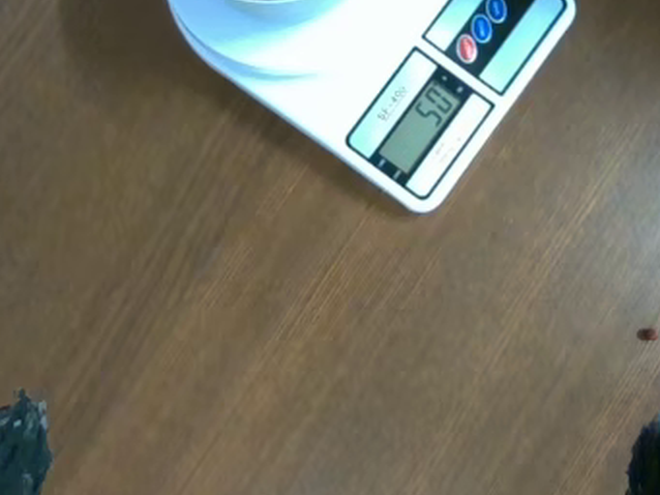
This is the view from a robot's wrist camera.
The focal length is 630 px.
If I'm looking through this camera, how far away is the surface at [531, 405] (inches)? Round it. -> Approximately 13 in
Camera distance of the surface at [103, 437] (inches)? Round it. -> Approximately 14 in
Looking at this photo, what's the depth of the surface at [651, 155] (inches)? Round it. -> Approximately 14 in
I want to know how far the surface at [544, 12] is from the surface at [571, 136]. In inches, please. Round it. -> Approximately 3 in
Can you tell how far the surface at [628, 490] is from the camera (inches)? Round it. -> Approximately 13 in
